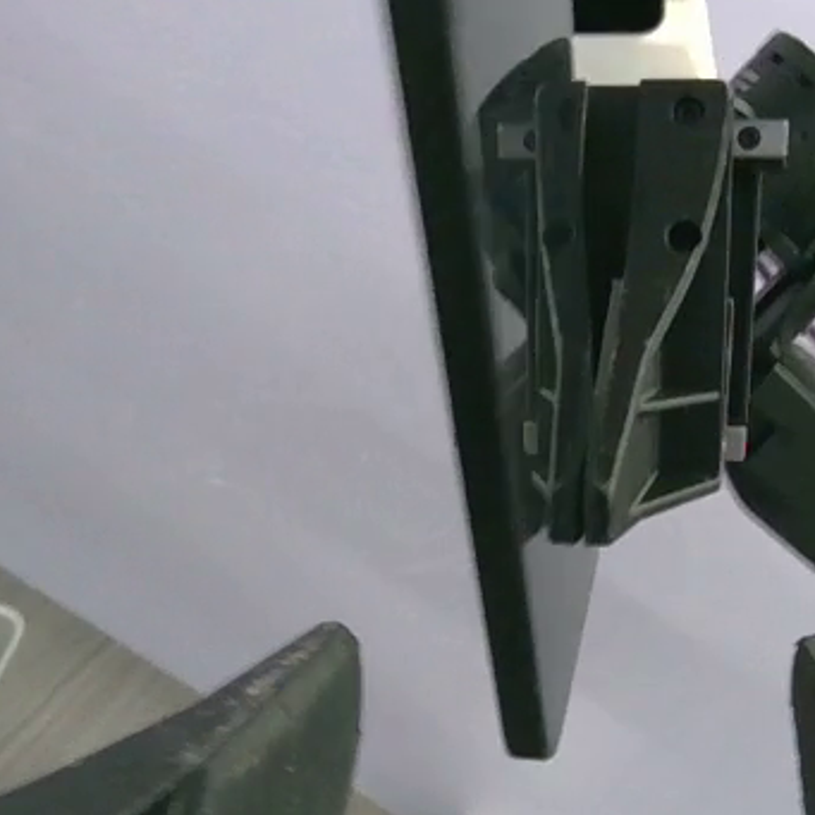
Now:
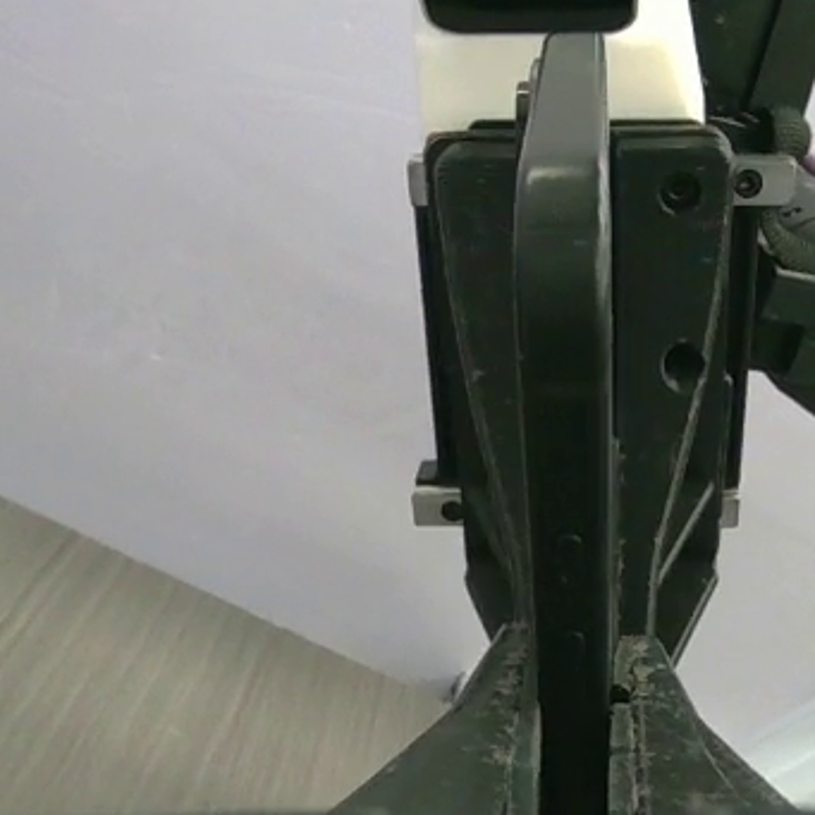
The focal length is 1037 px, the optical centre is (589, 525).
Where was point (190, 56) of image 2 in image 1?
[289, 216]
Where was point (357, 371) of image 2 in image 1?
[401, 511]
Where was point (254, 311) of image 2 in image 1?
[312, 446]
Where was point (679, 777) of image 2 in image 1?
on the gripper
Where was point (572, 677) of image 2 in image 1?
on the gripper
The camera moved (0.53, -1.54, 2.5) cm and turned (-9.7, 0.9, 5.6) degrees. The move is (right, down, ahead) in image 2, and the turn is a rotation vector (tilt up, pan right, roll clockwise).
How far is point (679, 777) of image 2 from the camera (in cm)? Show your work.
Same point in image 1: it moves with the camera, so can't triangulate
Depth by eye: about 8.9 cm
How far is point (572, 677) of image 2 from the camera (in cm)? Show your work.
Same point in image 1: it moves with the camera, so can't triangulate
Depth by eye: about 10.4 cm
